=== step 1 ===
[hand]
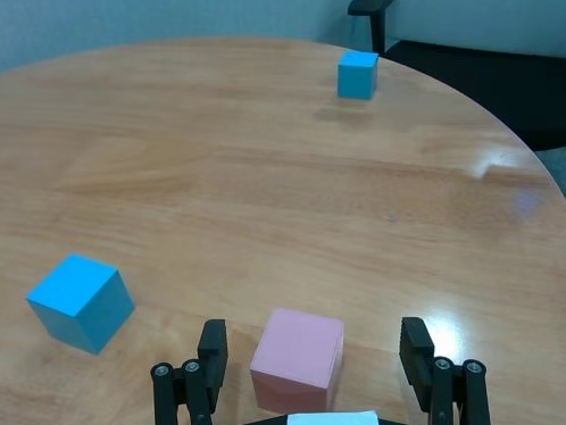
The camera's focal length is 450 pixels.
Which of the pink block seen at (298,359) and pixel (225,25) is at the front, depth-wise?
The pink block seen at (298,359)
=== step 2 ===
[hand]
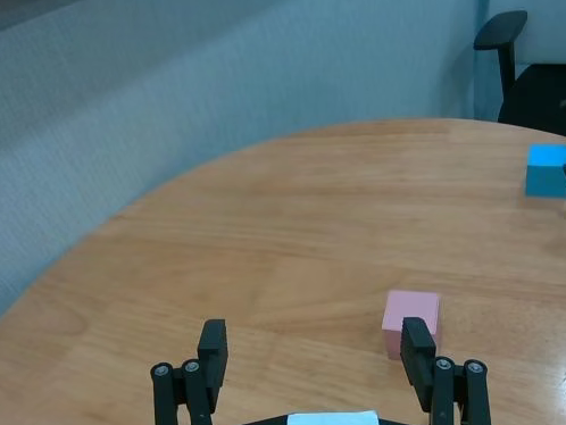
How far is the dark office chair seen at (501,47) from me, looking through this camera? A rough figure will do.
Approximately 40 in
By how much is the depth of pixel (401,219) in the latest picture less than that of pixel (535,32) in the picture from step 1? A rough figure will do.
31 in
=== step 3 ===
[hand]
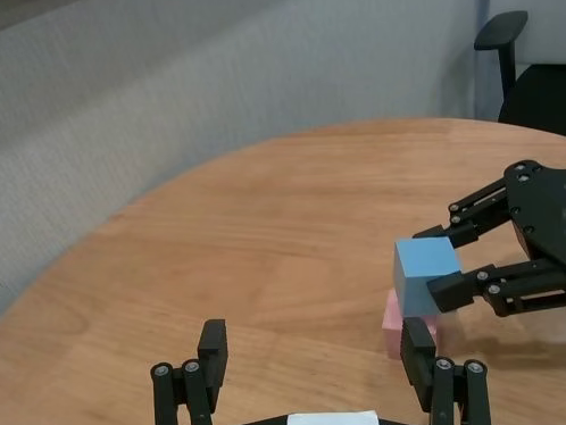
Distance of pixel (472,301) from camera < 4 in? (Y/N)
N
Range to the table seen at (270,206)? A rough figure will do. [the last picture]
Approximately 17 in
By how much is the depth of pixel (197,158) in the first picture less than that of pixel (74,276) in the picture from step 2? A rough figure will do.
4 in
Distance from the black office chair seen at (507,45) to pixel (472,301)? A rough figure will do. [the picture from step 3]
Approximately 39 in
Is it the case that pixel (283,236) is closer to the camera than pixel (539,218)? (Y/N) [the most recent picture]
N
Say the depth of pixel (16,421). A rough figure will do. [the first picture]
Approximately 7 in
